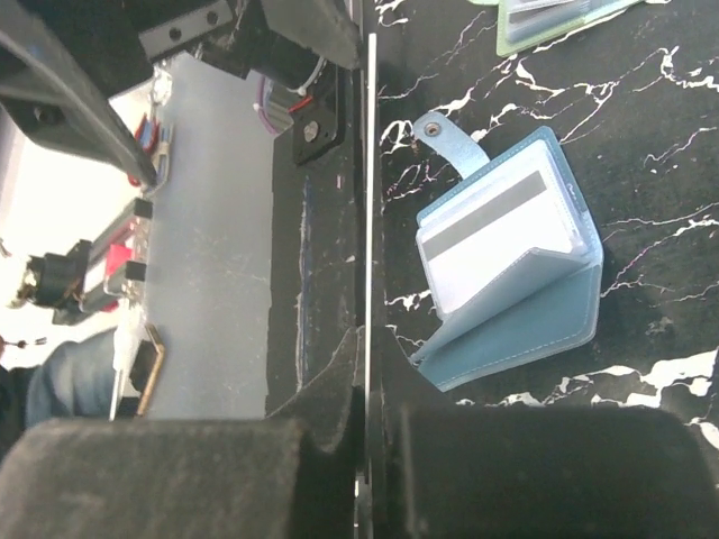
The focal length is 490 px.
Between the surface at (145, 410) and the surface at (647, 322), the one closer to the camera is the surface at (647, 322).
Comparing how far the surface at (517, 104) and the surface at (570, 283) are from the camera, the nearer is the surface at (570, 283).
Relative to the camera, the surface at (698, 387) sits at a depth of 8 inches.
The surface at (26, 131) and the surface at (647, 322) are 11 inches apart.
